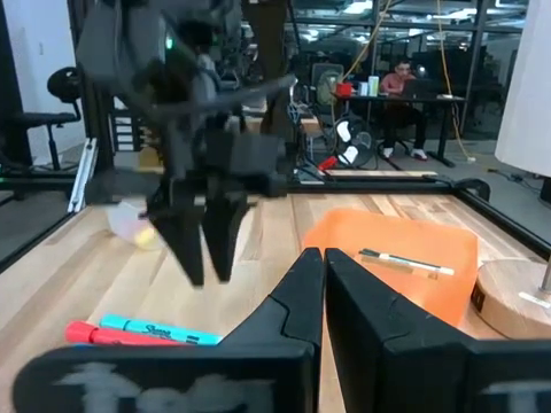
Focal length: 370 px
Estimate, in the real 3D scene, the distance from the spot at pixel (x=149, y=39) to the spot at pixel (x=456, y=141).
4728 millimeters

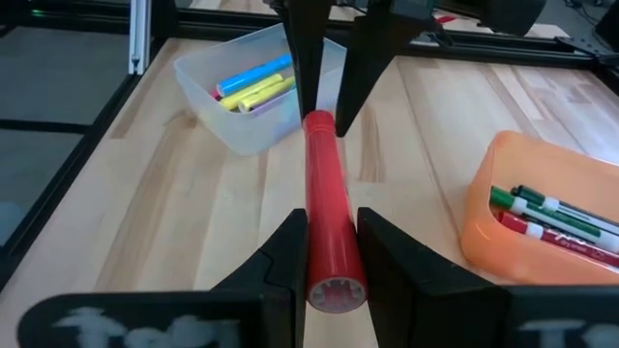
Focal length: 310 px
Estimate, in the real 3D scene, the distance from the spot at pixel (x=307, y=245) to the spot at pixel (x=141, y=287).
219 millimeters

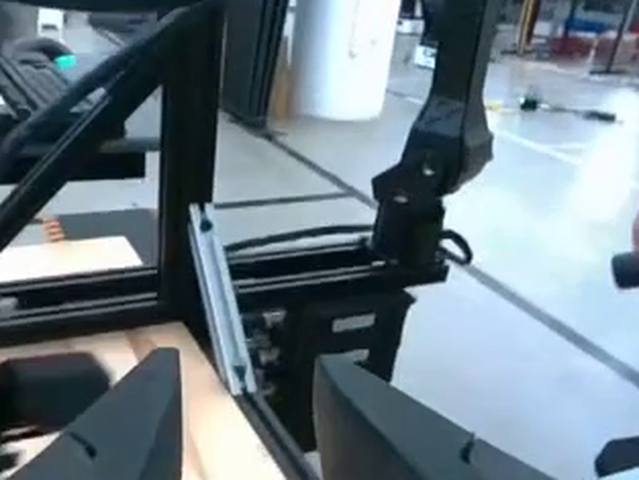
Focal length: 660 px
Estimate, in the real 3D scene, the distance from the spot at pixel (x=113, y=139) to the spot at pixel (x=631, y=35).
5895 millimeters

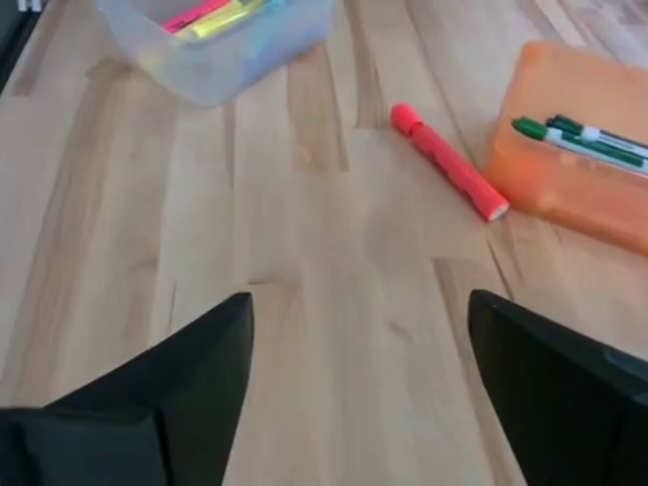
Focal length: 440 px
Estimate, in the real 3D scene, the distance from the spot at pixel (x=531, y=204) to the spot at pixel (x=313, y=165).
161 millimeters

